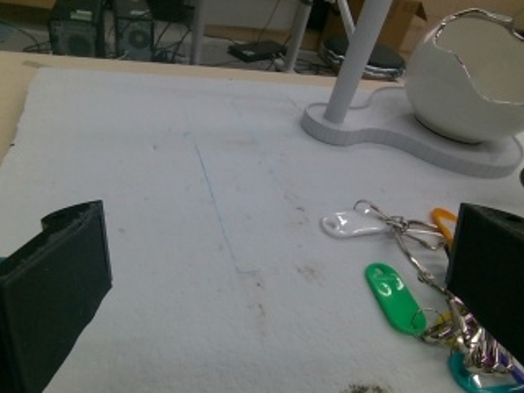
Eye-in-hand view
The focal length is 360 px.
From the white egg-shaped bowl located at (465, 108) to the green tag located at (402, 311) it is 221 millimeters.
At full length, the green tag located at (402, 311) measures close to 47 millimeters.
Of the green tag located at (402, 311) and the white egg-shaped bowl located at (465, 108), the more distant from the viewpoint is the white egg-shaped bowl.
